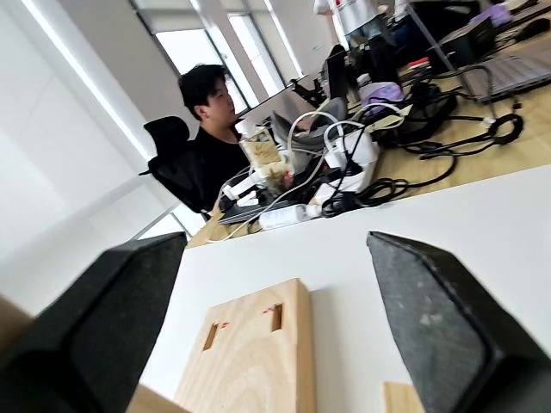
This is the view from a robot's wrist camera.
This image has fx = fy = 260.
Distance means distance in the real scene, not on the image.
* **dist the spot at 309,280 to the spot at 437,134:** 42.1 centimetres
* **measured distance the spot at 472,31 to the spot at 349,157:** 80.2 centimetres
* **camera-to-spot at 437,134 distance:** 52.4 centimetres
